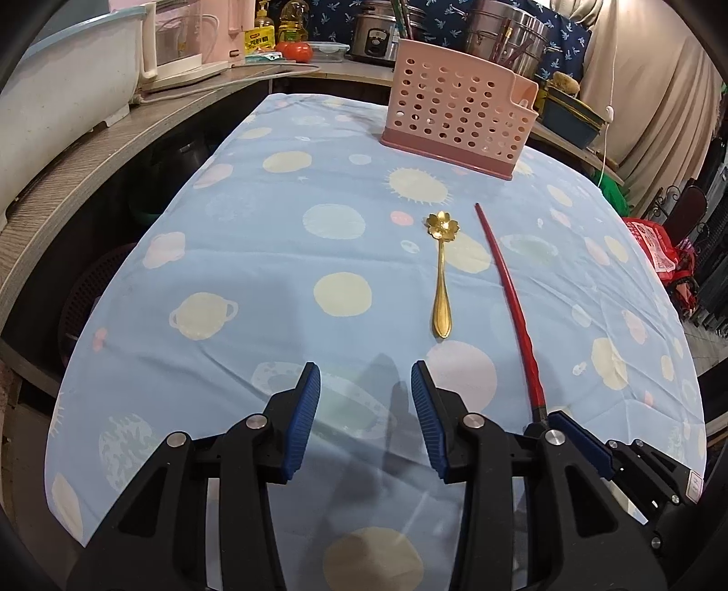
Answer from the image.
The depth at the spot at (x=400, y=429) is 12.8 cm.
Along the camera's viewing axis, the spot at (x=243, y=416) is 12.1 cm out.
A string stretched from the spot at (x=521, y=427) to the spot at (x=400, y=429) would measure 7.5 cm.
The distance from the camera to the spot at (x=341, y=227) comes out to 21.1 cm.
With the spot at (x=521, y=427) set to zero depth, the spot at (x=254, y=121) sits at 21.4 cm.
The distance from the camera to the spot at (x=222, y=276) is 16.9 cm.
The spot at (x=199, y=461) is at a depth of 6.1 cm.
